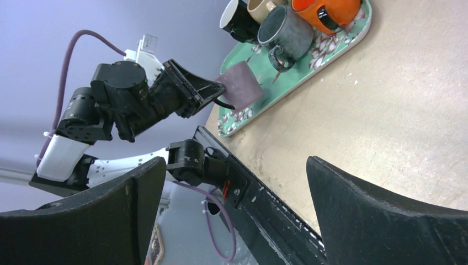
[INFO] the green tray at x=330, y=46 left or right of hand: right
[INFO] TCP advance needed to reach the green tray: 0.319 m
[INFO] left or right from the jaws to the handle at x=277, y=49: right
[INFO] the handle at x=277, y=49 forward separation from the jaw tips along the gripper's axis: 0.328 m
